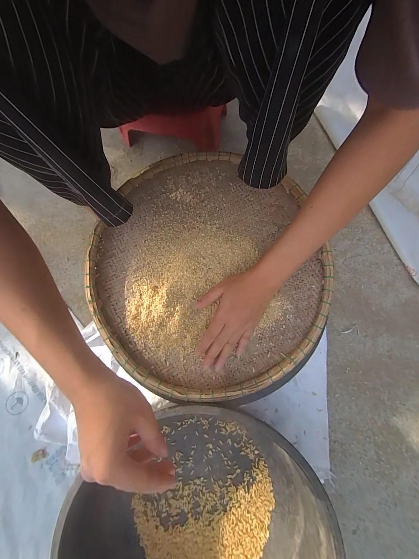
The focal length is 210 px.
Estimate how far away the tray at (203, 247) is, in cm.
35.2
